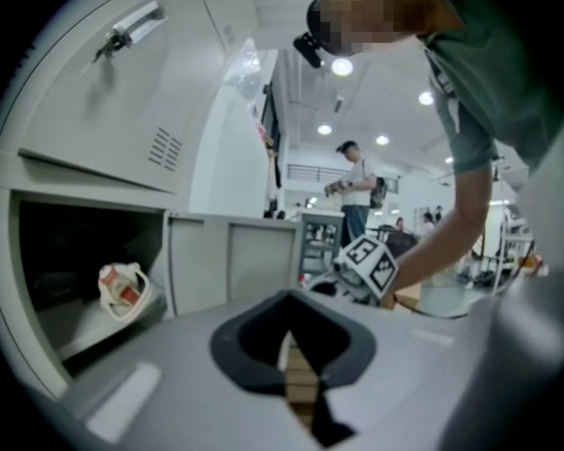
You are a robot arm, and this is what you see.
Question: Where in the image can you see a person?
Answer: <357, 182>

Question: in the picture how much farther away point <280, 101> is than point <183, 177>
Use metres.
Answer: 3.128 metres.

